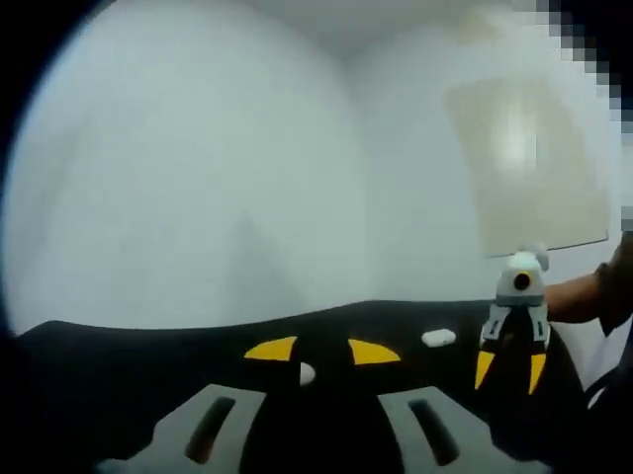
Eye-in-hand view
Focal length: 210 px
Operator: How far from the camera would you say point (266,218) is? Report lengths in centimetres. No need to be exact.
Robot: 63 centimetres
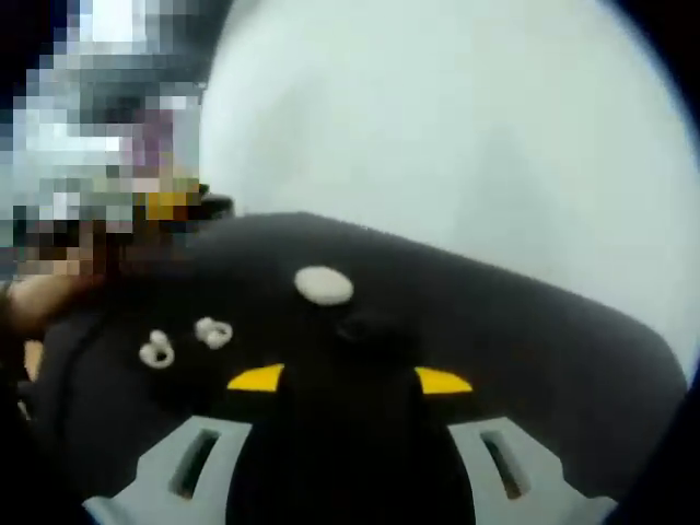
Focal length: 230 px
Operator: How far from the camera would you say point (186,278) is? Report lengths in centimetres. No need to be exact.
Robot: 25 centimetres
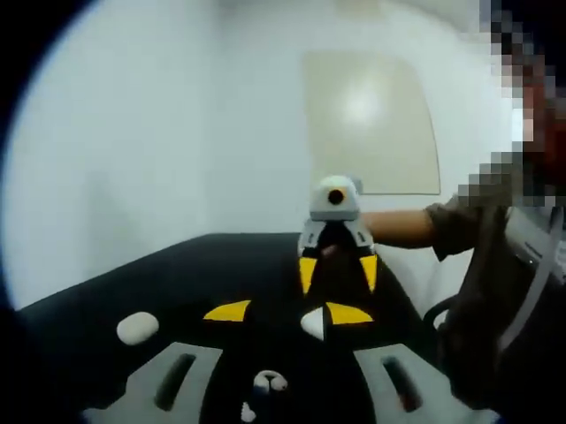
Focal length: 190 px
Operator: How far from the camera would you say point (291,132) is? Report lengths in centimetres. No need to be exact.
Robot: 73 centimetres
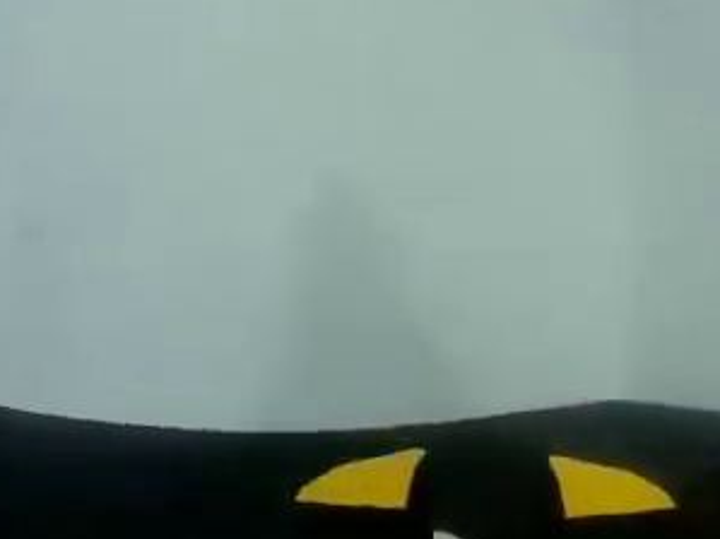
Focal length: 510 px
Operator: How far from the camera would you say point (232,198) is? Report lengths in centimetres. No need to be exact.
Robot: 56 centimetres
